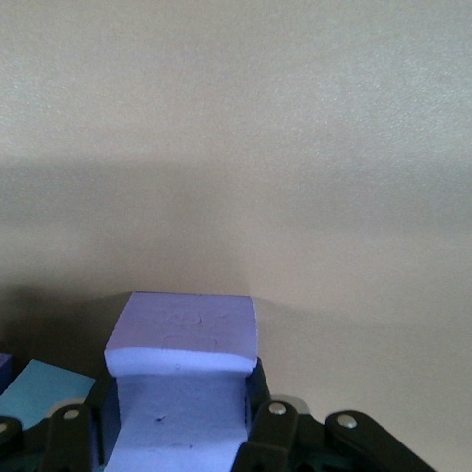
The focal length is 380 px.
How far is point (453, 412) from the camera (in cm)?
20.3
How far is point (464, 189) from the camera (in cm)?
17.5
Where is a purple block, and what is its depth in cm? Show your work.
Position in the image: (168, 333)
Opposite edges: (112, 334), (256, 331)
Apparent span = √((256 − 112)² + (334 − 331)²) = 144 px
True span ≈ 5.7 cm
Distance = focal length × true span / apparent span = 380 × 5.7 / 144 = 15.0 cm
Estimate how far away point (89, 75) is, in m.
0.169
